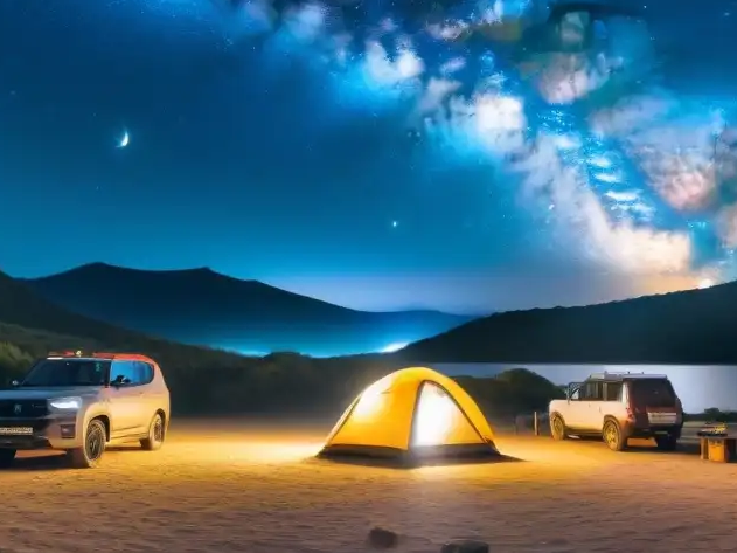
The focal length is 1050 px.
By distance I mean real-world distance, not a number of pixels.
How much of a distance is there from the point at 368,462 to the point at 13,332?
188 ft

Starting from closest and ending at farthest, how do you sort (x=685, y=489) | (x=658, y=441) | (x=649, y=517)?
1. (x=649, y=517)
2. (x=685, y=489)
3. (x=658, y=441)

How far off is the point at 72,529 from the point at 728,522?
7847mm

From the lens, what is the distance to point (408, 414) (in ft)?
66.9

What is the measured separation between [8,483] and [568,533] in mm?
9445

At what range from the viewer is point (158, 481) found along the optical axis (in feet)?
57.7

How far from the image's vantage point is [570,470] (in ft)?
64.3

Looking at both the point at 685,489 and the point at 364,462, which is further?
the point at 364,462

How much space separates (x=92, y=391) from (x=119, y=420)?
1334mm

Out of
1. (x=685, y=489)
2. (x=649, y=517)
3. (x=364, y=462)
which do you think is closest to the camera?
(x=649, y=517)

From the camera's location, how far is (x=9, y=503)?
48.1 feet

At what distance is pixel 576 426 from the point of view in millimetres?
27100

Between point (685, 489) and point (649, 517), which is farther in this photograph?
point (685, 489)

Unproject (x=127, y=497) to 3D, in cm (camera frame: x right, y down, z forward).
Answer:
(-341, 314, 1536)

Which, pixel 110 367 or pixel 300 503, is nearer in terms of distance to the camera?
pixel 300 503

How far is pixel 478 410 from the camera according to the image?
21.6 m

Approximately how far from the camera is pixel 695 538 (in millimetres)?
11720

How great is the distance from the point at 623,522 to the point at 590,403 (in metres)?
13.5

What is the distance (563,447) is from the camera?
2543 centimetres

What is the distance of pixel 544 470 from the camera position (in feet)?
63.9

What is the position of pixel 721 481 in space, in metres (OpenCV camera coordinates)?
(6.07, 3.52, 17.89)

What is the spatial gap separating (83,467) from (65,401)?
1.30 m

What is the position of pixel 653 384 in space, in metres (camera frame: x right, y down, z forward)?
(6.74, 2.55, 24.60)
